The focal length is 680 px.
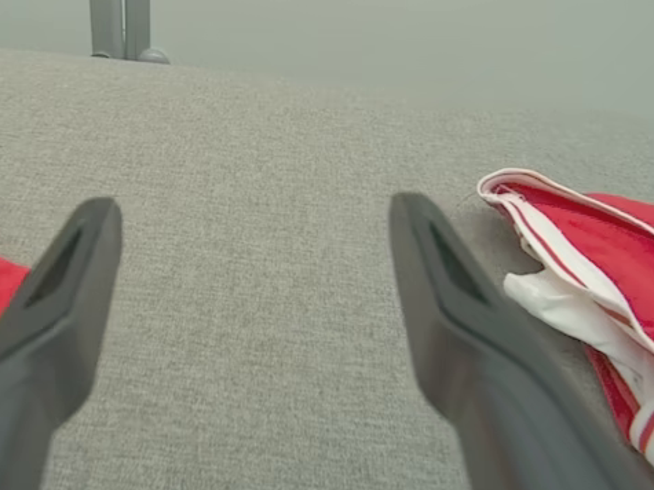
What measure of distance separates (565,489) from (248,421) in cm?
17.9

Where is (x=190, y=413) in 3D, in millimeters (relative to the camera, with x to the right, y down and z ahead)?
(-47, 57, 234)

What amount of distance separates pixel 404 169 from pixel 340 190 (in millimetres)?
46

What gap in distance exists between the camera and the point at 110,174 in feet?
1.077

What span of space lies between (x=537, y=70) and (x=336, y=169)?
0.559 metres

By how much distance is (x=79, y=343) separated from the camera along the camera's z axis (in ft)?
0.271

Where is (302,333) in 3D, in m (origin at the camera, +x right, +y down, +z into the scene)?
(-0.010, 0.034, 0.269)

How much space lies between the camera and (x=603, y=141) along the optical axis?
0.462 m

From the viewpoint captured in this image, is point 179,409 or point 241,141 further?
point 241,141

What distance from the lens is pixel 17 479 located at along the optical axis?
68 mm

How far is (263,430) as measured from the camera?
23.5cm

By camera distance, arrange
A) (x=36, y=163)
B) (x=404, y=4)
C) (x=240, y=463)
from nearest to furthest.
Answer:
1. (x=240, y=463)
2. (x=36, y=163)
3. (x=404, y=4)

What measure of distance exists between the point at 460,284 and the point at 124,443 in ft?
0.540

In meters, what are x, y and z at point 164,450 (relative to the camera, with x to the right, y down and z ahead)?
(-0.053, 0.066, 0.223)

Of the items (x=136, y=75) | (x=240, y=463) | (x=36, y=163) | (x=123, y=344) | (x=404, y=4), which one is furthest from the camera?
(x=404, y=4)

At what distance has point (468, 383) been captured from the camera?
0.081 m

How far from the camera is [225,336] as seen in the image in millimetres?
260

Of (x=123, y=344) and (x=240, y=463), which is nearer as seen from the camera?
(x=240, y=463)

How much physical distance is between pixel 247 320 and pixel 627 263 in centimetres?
15.2

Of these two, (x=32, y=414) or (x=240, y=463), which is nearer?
(x=32, y=414)

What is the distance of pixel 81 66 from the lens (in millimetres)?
444

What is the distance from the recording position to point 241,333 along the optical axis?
263 millimetres

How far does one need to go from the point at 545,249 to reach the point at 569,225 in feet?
0.105
